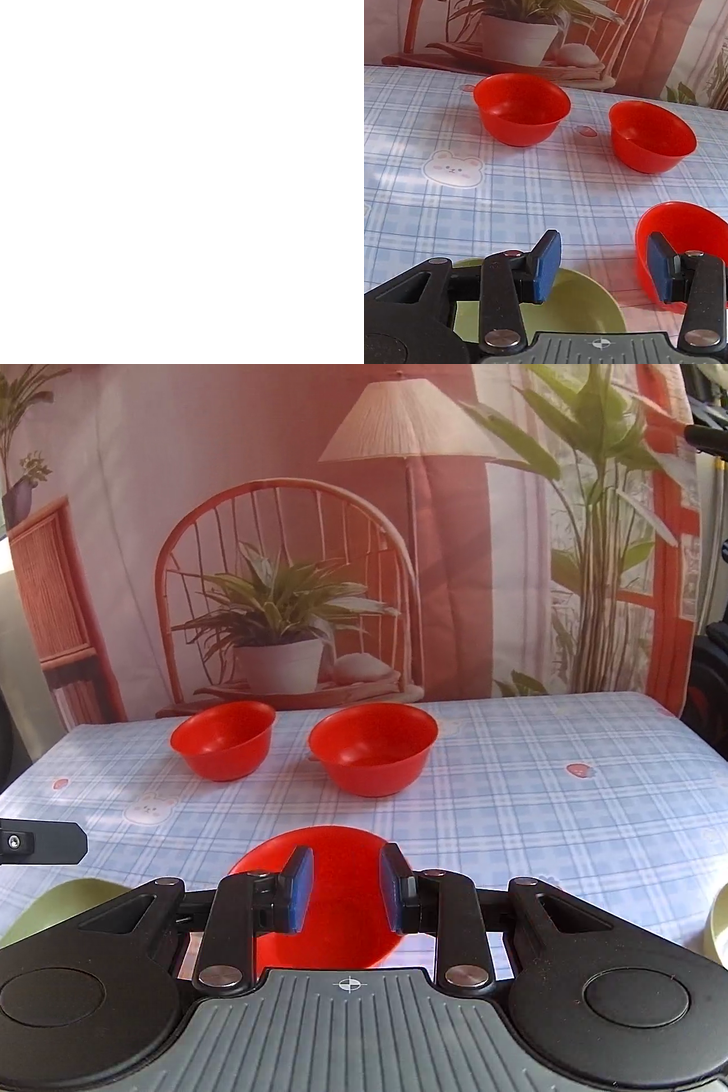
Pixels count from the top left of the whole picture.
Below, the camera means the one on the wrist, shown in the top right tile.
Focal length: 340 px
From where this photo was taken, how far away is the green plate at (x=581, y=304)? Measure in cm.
24.9
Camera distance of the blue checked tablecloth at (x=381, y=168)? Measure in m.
0.337
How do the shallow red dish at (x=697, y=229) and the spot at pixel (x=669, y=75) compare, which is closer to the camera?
shallow red dish at (x=697, y=229)
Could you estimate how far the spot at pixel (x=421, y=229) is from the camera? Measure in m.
0.298
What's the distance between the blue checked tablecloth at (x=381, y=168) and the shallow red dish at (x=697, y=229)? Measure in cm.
33.6
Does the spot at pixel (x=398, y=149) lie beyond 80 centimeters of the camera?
No.
